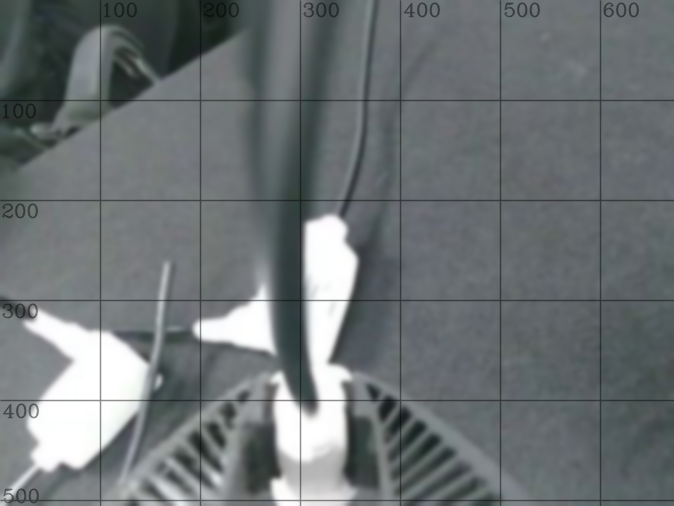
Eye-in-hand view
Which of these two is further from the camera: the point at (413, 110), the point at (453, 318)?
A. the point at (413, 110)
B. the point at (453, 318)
A.
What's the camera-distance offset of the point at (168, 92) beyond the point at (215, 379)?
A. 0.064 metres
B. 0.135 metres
B.
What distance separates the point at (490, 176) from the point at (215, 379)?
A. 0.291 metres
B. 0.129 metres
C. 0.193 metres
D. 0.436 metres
B.
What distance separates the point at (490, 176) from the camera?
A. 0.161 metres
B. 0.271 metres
B.
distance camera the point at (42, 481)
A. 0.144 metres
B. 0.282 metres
B.
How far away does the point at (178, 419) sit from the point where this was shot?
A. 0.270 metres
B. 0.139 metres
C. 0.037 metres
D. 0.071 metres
A.
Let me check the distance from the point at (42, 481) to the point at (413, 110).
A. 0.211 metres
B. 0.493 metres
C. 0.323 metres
A.
